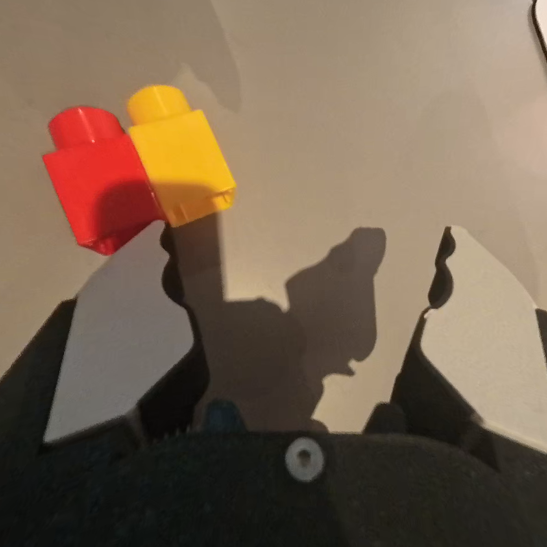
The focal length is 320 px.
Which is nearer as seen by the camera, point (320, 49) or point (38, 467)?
point (38, 467)

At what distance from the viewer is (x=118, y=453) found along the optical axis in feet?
0.201

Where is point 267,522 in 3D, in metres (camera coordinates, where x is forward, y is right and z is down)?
(0.047, 0.000, 0.033)

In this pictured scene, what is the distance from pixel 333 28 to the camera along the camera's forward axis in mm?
185

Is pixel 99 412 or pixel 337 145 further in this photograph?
pixel 337 145

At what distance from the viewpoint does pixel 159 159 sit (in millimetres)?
131

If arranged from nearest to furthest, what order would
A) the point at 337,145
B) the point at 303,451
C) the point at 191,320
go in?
1. the point at 303,451
2. the point at 191,320
3. the point at 337,145

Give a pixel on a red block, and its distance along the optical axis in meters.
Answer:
(97, 177), 0.127 meters

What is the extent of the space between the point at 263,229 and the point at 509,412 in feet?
0.428

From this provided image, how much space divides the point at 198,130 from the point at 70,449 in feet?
0.385

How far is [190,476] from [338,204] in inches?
5.95

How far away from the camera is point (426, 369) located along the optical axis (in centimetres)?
6.7

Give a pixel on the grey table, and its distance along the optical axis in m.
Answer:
[338, 67], 0.184 m

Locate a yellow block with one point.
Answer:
(182, 163)

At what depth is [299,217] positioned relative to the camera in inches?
6.77

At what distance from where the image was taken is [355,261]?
17.5 centimetres

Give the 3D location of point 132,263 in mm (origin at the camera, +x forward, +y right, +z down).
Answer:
(101, -42, -4)

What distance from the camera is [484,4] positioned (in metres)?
0.209

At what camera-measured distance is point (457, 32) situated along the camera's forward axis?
202 millimetres

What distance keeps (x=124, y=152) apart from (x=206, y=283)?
0.068 m
